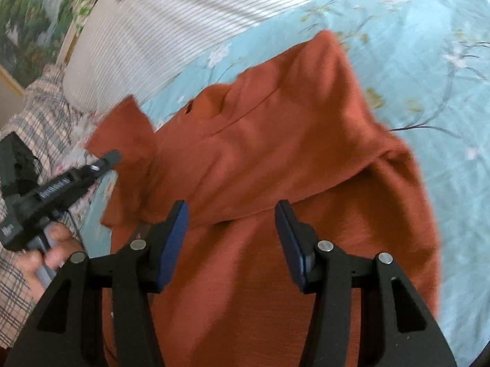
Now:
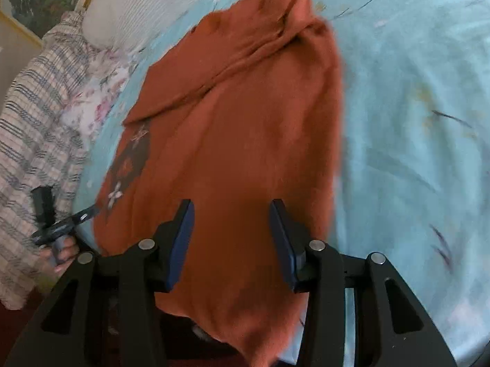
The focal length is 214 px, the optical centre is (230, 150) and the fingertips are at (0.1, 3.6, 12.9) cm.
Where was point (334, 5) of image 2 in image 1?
[396, 100]
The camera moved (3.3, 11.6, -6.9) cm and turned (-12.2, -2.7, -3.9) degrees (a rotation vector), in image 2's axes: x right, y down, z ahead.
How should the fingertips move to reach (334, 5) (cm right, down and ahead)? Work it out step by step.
In image 1: (396, 100)
Lens distortion: too large to triangulate
Depth by eye ≈ 20.0 cm
Right of the camera ≈ 13.0 cm
Down from the camera ≈ -18.2 cm
Offset = (right, down, depth) - fingertips = (13.0, -18.2, 20.0) - (0.1, 3.6, 12.9) = (12.9, -21.8, 7.1) cm
Between the fingers? no
